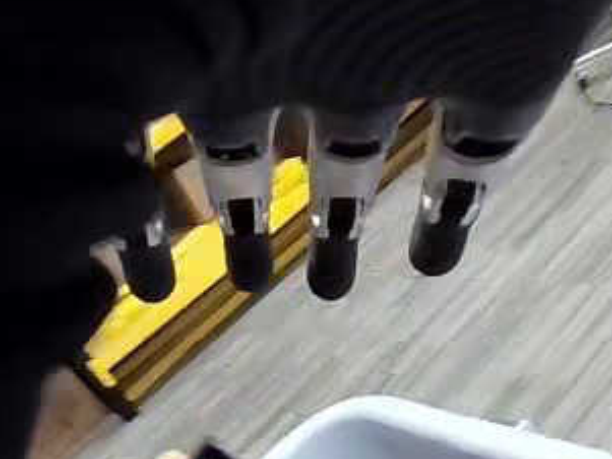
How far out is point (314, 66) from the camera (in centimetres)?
8.9

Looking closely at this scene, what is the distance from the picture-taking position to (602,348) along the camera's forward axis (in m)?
0.997

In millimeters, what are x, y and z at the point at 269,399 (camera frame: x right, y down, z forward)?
(-80, 376, 1384)

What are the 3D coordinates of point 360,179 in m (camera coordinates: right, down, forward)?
(0.013, -0.011, 0.160)

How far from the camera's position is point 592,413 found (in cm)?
90.0

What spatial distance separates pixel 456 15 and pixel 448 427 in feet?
0.903

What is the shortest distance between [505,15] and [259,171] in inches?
3.07

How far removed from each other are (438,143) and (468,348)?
109.3 centimetres

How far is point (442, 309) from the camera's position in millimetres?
1326

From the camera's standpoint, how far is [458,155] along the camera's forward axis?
13.0cm

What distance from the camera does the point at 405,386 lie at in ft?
3.829

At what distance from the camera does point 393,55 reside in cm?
8.9

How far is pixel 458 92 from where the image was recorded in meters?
0.102

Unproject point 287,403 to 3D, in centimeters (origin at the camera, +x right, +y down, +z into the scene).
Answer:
(-3.7, 37.2, 133.8)

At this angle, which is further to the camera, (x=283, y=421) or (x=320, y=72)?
(x=283, y=421)

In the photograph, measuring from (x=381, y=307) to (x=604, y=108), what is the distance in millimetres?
750

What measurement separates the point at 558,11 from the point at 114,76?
0.056 m

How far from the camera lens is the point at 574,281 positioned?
3.853 ft
